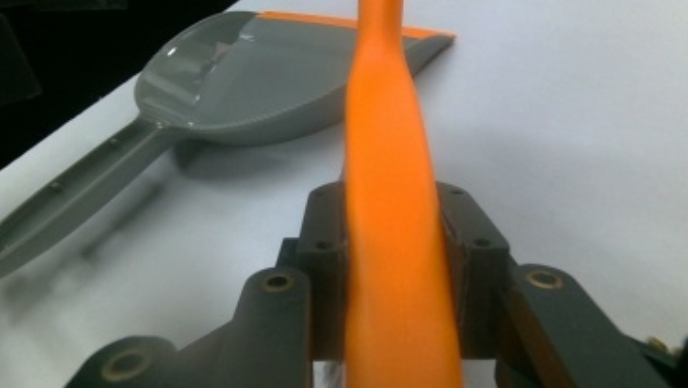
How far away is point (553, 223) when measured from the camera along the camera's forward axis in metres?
0.148

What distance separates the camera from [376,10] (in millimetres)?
106

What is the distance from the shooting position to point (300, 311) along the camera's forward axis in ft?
0.204

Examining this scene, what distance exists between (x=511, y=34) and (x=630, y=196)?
0.121 meters

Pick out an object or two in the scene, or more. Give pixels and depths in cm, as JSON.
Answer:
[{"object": "handle", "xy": [387, 108], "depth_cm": 9.6}, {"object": "dustpan", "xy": [232, 70], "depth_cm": 29.2}]

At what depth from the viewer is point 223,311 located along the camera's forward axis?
0.168 meters

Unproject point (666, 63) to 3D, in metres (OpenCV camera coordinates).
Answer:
(0.144, -0.058, 0.179)

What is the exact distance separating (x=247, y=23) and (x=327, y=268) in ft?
0.981

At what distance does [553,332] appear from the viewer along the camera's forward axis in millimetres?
56

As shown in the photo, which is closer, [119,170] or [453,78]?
[119,170]

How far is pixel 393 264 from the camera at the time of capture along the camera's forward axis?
0.080 m

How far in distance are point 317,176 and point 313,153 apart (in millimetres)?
17

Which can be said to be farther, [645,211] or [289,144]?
[289,144]

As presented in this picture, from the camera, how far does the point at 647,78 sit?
0.177 metres

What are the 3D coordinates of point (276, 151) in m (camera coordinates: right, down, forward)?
(-0.037, -0.023, 0.223)

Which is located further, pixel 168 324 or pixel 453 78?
pixel 453 78

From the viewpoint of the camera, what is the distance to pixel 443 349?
72 mm

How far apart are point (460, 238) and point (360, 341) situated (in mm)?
27
